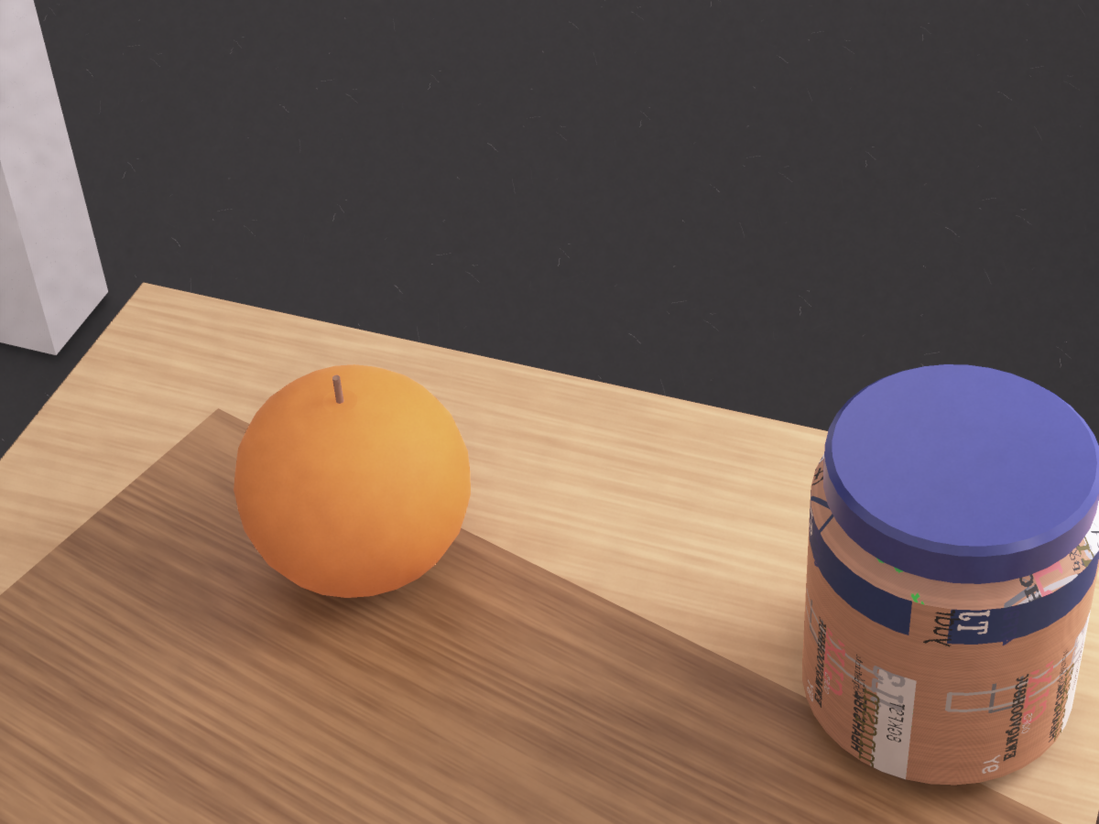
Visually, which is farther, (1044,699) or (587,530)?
(587,530)

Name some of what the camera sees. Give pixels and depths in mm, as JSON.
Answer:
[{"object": "jar", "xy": [950, 572], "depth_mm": 566}]

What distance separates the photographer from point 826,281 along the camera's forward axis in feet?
7.213

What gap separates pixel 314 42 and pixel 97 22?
29.5 centimetres

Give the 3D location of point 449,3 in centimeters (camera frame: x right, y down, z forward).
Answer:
(-12.9, -52.4, 264.4)

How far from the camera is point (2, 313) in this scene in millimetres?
2156

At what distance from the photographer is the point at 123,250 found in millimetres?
2302

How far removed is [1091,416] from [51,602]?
149.8 centimetres

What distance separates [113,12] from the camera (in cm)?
267.0

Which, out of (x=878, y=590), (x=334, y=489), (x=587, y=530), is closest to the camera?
(x=878, y=590)

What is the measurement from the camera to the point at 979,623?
57.3cm

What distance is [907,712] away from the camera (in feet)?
1.986

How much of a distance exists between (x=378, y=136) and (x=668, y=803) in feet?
6.147

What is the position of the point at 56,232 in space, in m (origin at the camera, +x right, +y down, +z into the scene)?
(-0.507, -0.185, 2.119)

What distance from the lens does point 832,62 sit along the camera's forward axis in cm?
250.0

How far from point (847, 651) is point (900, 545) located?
0.173ft

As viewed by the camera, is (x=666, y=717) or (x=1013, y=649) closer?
(x=1013, y=649)

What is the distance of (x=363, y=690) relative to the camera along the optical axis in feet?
2.199
